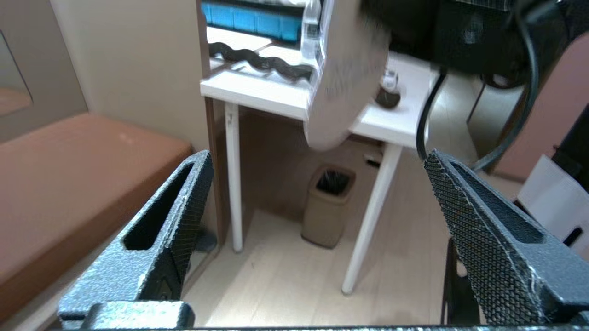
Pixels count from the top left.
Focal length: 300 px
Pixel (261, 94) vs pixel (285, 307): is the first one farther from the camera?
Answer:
no
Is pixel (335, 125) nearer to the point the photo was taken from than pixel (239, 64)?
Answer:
yes
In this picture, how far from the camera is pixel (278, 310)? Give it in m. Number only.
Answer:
1.036
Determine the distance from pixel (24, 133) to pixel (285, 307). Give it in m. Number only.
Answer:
0.972
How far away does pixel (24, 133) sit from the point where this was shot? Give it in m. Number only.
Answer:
0.840
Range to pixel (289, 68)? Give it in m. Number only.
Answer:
0.788
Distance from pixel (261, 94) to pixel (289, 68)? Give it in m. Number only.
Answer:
0.112
